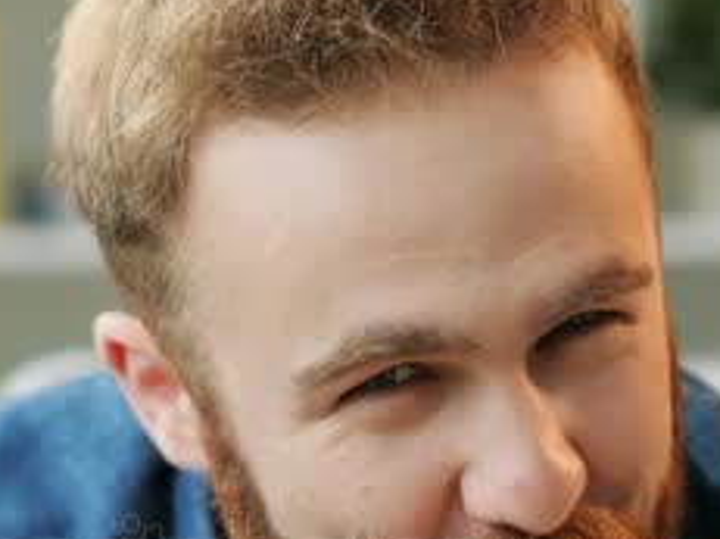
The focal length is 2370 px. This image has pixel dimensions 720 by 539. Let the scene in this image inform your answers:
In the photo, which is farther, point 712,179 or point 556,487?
point 712,179

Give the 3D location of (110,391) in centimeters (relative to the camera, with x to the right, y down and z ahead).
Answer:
(-14, 7, 130)

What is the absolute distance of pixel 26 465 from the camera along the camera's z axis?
125 centimetres

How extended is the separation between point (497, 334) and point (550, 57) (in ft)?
0.41

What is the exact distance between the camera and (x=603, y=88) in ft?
3.39

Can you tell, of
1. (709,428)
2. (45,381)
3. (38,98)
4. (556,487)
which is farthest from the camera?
(38,98)

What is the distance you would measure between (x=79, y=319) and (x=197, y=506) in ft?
7.91

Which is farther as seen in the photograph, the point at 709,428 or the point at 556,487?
the point at 709,428

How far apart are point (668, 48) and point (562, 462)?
2.61m

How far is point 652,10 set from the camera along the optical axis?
144 inches

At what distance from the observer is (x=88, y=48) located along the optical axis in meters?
1.10

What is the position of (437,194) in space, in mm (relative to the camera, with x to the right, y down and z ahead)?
(32, -30, 976)

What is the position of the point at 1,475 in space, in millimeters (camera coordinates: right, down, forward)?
(-189, 108, 1236)

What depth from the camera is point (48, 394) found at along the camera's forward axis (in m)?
1.30

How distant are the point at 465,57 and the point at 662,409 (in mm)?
177

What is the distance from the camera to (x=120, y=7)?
1.08 metres

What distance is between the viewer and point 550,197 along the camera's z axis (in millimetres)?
984

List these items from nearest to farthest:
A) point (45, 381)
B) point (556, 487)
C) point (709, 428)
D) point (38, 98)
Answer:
point (556, 487), point (709, 428), point (45, 381), point (38, 98)

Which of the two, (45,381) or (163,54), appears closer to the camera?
(163,54)

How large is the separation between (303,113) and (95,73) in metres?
0.14

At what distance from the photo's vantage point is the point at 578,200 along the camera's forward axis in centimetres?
99

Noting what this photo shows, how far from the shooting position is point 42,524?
3.92 ft

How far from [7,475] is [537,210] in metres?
0.39
